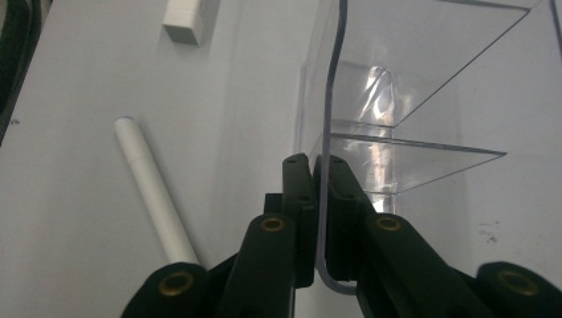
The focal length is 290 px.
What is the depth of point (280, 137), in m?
0.179
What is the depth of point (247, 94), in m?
0.185
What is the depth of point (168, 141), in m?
0.175
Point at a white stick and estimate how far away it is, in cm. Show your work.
Position in the image: (174, 240)
Opposite edges: (144, 197), (164, 188)
Size in pixels = sqrt((164 - 144)**2 + (197 - 188)**2) = 22 px
True size ~ 1.1 cm
Depth = focal length * true size / size in pixels = 290 * 1.1 / 22 = 14.5 cm
